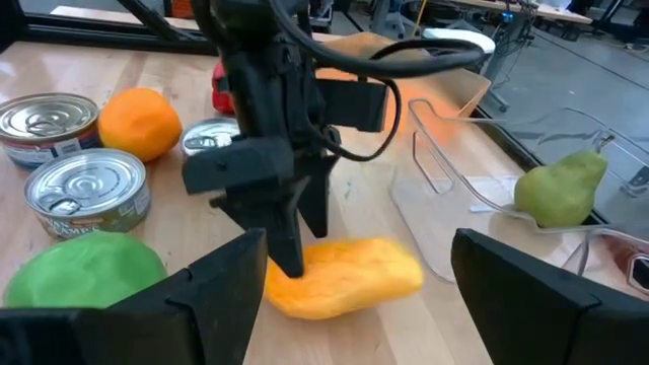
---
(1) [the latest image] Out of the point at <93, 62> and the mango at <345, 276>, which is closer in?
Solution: the mango at <345, 276>
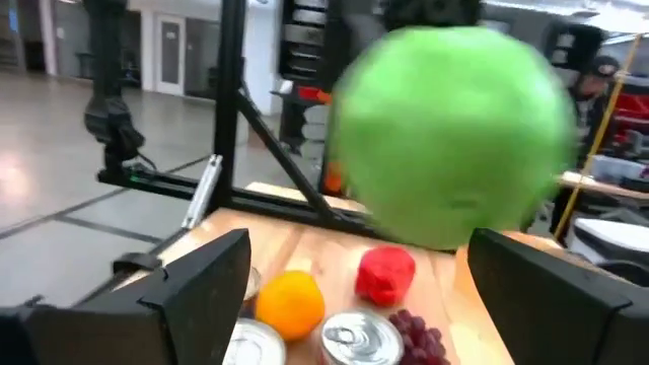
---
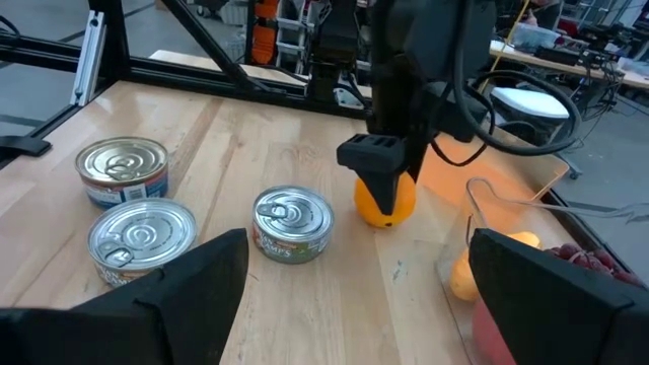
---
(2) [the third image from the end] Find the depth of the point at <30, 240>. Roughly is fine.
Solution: 259 millimeters
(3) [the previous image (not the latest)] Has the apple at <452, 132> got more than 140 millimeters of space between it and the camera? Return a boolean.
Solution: false
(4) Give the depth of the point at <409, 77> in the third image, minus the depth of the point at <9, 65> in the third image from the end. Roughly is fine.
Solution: -135 millimeters
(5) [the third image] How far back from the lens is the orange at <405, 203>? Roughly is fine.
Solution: 376 millimeters
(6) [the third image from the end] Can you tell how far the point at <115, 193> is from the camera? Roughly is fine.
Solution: 272 millimeters
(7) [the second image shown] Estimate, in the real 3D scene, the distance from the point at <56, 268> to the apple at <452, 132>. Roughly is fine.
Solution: 2124 millimeters
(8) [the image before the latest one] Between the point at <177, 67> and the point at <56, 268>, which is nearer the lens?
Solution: the point at <56, 268>
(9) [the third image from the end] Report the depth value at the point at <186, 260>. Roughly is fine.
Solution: 273 millimeters
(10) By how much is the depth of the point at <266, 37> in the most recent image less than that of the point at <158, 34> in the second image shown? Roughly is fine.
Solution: 2164 millimeters
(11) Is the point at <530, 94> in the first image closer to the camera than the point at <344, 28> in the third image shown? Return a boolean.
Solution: false
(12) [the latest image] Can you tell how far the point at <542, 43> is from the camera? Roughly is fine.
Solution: 2099 millimeters
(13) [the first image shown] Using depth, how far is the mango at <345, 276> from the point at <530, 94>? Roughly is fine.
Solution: 3423 millimeters
